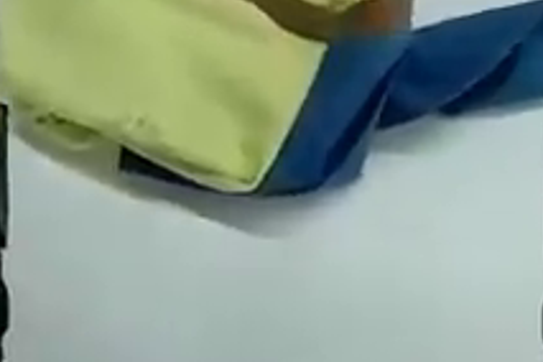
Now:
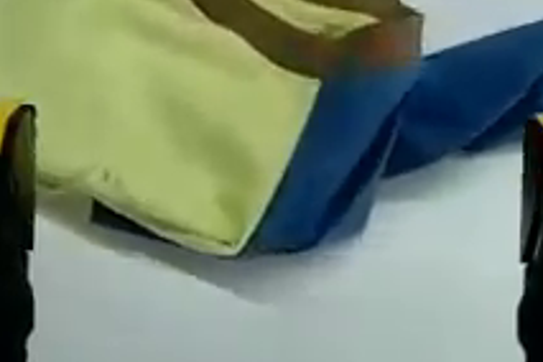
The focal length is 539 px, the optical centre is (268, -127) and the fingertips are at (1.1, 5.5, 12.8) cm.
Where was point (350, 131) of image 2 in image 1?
[350, 89]
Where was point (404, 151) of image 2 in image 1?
[393, 107]
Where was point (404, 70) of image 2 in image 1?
[396, 39]
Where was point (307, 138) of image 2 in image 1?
[313, 94]
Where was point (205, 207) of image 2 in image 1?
[229, 151]
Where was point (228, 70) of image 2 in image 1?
[245, 35]
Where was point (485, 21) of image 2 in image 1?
[468, 2]
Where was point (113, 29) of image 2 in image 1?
out of view
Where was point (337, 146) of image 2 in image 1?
[339, 102]
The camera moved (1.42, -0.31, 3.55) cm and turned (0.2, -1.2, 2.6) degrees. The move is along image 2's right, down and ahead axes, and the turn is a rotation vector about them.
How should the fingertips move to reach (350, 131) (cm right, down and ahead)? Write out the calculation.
Same point in image 1: (350, 89)
Lens distortion: too large to triangulate
Estimated depth ~ 17.2 cm
Right of the camera ~ 2.9 cm
Down from the camera ~ 9.0 cm
Offset = (right, down, depth) - fingertips = (2.9, 9.0, 17.2) - (1.1, 5.5, 12.8) = (1.8, 3.5, 4.4) cm
Between the fingers? no
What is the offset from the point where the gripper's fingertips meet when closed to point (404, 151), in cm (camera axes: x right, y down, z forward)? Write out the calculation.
Same point in image 1: (393, 107)
Lens distortion: too large to triangulate
Estimated depth ~ 17.8 cm
Right of the camera ~ 5.1 cm
Down from the camera ~ 10.4 cm
Offset = (right, down, depth) - fingertips = (5.1, 10.4, 17.8) - (1.1, 5.5, 12.8) = (4.0, 4.9, 5.0) cm
Between the fingers? no
